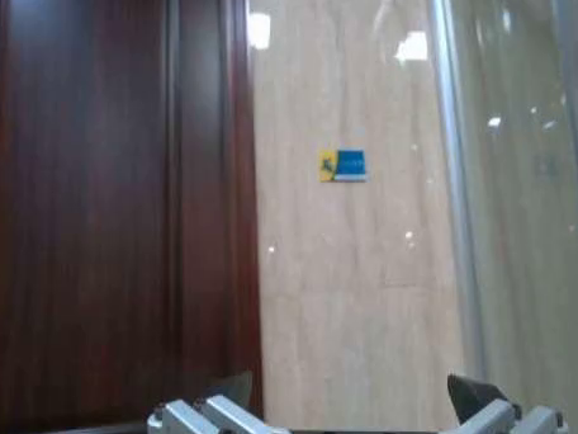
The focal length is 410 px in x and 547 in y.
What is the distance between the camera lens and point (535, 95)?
32.27 inches

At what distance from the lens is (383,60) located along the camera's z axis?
111.2 centimetres

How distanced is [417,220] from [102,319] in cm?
78.6

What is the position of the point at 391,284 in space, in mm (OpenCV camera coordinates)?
(251, 124, 981)

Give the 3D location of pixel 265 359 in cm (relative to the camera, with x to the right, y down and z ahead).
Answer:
(-5.1, 24.0, 91.6)

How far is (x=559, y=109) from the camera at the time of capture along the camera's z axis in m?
0.733

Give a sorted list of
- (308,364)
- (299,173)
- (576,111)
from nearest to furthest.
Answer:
(576,111) < (308,364) < (299,173)

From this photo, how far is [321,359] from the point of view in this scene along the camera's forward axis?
0.926 m

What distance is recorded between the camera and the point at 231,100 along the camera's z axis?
3.374 ft

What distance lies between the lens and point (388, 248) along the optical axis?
3.281 ft

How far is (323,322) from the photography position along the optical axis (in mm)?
945

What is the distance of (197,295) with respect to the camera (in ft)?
3.371

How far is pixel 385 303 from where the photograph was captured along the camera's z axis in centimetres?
96.9

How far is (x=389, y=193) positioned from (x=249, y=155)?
14.10 inches

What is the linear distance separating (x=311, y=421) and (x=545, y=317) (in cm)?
51.9

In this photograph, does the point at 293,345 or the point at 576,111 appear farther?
the point at 293,345

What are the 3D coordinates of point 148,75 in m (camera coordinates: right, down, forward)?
(-0.362, -0.276, 1.131)

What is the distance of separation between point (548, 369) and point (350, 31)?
30.91 inches

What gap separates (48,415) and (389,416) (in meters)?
0.763

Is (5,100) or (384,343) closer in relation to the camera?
(384,343)

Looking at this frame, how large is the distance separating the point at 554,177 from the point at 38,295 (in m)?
1.131

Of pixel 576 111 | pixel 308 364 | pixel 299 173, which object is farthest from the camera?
pixel 299 173

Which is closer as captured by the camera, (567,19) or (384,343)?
(567,19)
